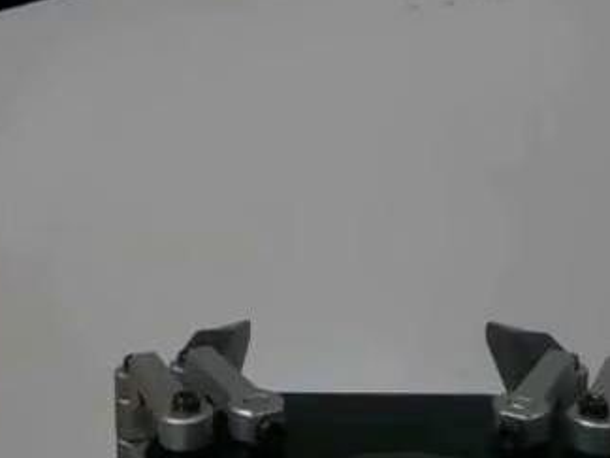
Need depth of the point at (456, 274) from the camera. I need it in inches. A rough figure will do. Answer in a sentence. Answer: In this image, the depth of the point at (456, 274) is roughly 12 inches.
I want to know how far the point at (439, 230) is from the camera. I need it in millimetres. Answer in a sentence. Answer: In this image, the depth of the point at (439, 230) is roughly 330 millimetres.
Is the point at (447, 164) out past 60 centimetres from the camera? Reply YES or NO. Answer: NO.
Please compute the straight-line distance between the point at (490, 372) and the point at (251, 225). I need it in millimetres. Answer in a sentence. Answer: Between the point at (490, 372) and the point at (251, 225), the distance is 167 millimetres.
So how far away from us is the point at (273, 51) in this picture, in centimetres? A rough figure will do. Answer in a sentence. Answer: The point at (273, 51) has a depth from the camera of 50 centimetres.
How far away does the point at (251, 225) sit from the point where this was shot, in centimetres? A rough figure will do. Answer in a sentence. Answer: Looking through the camera, the point at (251, 225) is about 38 centimetres away.
